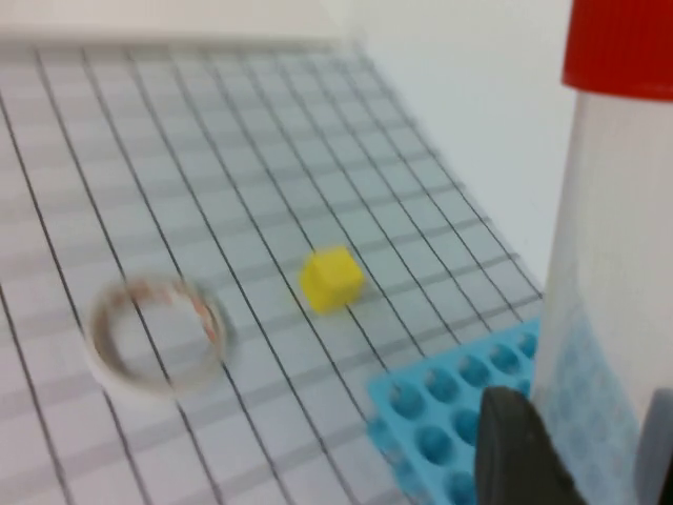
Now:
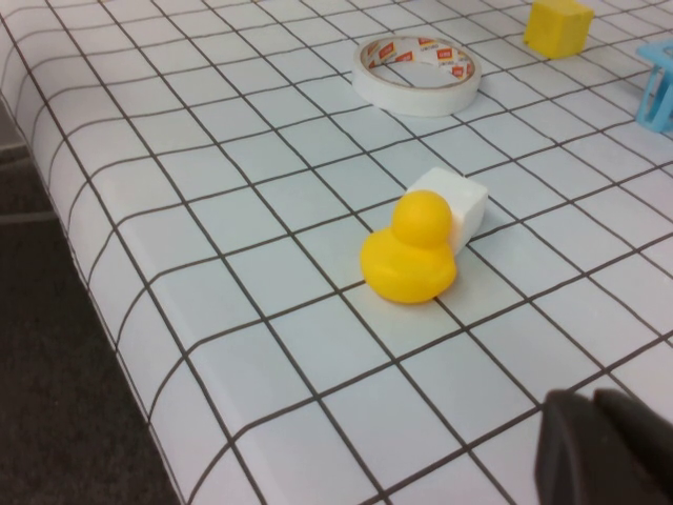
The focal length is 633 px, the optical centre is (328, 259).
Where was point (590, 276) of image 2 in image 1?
out of view
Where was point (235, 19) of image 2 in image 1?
out of view
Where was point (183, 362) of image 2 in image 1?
out of view
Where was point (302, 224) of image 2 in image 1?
out of view
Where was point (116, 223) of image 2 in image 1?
out of view
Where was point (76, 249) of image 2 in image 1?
out of view
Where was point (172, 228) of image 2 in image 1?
out of view
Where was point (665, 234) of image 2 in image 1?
out of view
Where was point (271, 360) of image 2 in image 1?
out of view
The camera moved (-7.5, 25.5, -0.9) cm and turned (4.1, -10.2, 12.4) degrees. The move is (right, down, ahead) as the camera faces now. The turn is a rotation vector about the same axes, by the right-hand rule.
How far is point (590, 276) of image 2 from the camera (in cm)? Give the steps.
In image 1: out of view, so can't triangulate
Depth by eye ~ 32.4 cm
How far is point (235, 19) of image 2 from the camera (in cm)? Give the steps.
In image 1: out of view, so can't triangulate
Depth by eye ~ 50.4 cm
